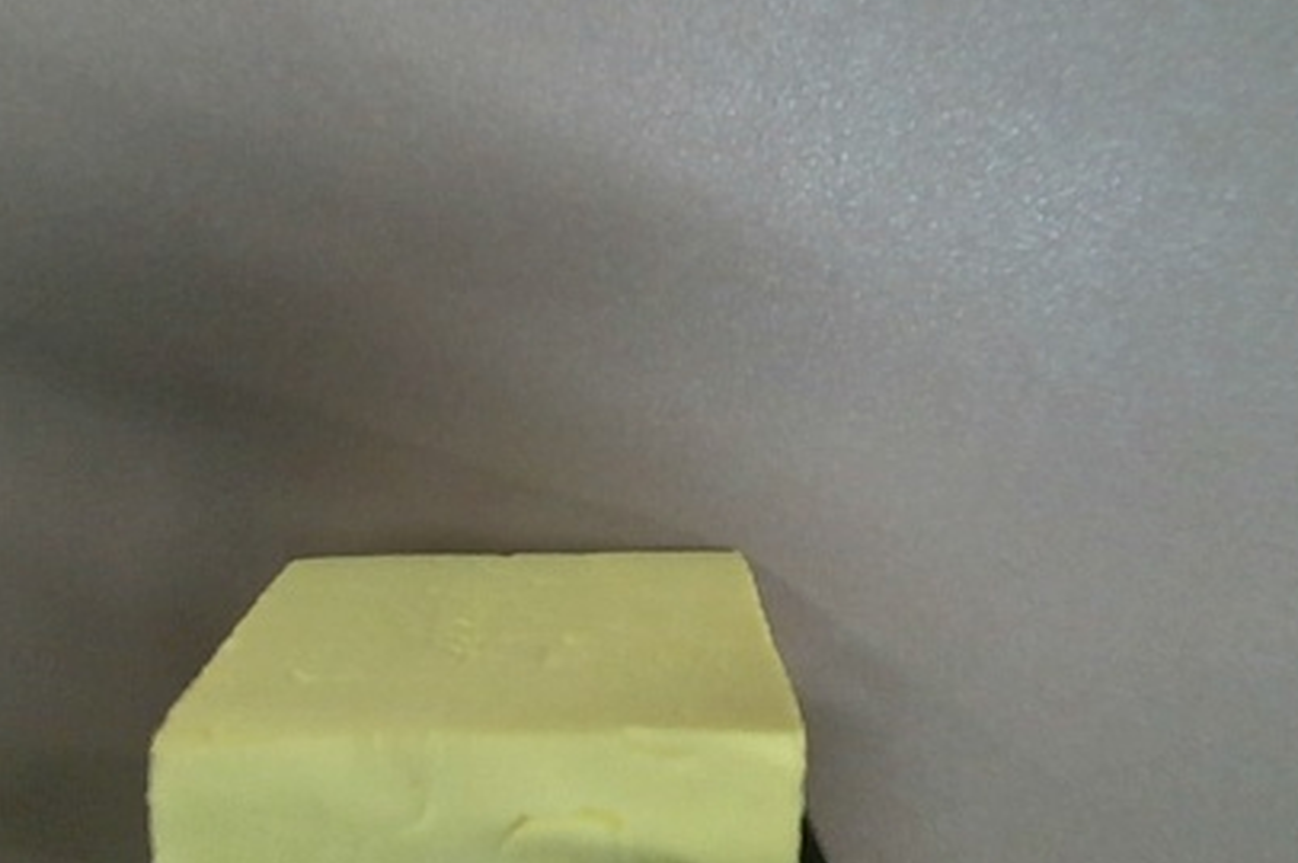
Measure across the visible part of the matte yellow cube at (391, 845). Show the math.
Physical span ~ 6.0 cm
Opposite edges: (155, 845), (797, 845)
Apparent span = 797 - 155 = 642 px
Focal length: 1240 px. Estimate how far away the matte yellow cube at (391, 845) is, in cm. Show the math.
Distance from the camera = focal length * physical span / apparent span = 1240 * 6.0 / 642 = 11.6 cm
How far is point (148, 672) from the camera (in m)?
0.170
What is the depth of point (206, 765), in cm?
11.4
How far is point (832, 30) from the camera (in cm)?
15.6
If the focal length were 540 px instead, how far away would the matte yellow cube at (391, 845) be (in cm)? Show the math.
Distance from the camera = focal length * physical span / apparent span = 540 * 6.0 / 642 = 5.0 cm
